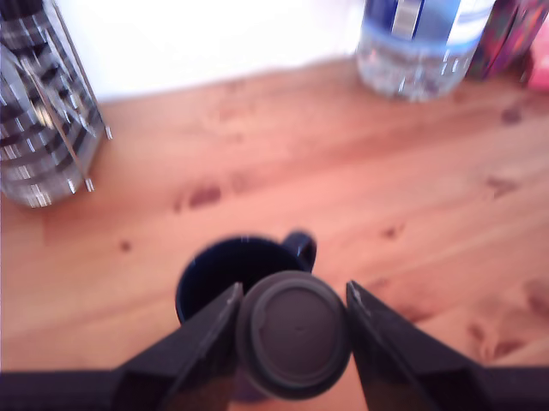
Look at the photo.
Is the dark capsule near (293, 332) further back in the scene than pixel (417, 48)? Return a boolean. false
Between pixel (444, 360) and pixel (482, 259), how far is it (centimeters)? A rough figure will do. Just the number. 32
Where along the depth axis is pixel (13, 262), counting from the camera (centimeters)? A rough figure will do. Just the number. 35
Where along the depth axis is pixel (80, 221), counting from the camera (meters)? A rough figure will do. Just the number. 0.38
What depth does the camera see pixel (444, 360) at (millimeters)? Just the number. 78
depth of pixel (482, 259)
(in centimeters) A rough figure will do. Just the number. 36
